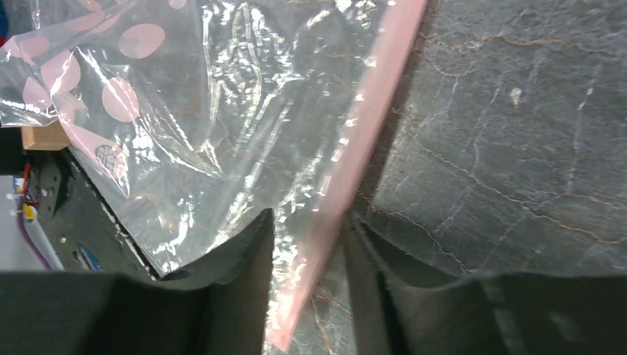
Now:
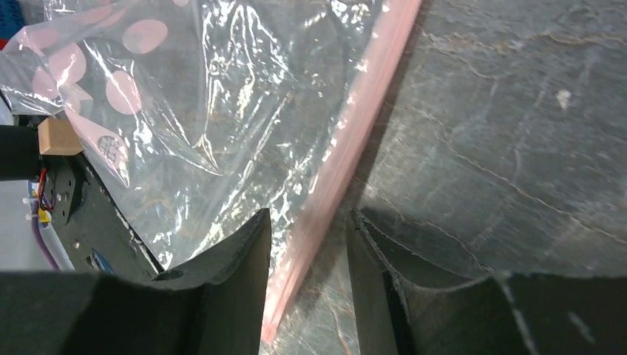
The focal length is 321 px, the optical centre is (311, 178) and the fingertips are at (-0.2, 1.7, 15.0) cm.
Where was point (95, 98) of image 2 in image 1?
[89, 107]
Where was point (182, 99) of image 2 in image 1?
[183, 103]
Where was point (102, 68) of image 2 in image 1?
[98, 75]
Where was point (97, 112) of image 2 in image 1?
[93, 120]
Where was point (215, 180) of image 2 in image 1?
[220, 185]
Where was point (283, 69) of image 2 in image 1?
[288, 68]
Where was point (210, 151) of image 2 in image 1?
[213, 156]
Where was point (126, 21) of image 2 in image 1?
[121, 26]
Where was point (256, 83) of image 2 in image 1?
[262, 84]
